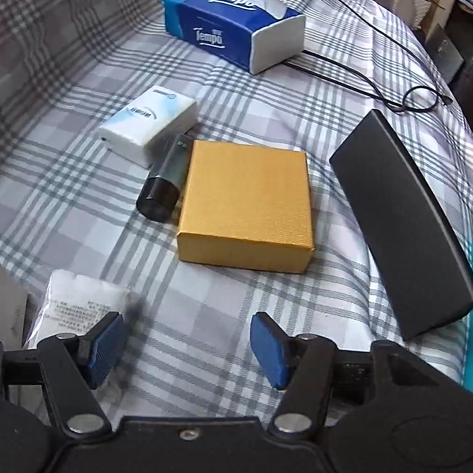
1. How broad is the square gold cardboard box near (246, 206)?
8.3 centimetres
2. The blue Tempo tissue box near (230, 27) or the square gold cardboard box near (246, 206): which one is nearer the camera?
the square gold cardboard box
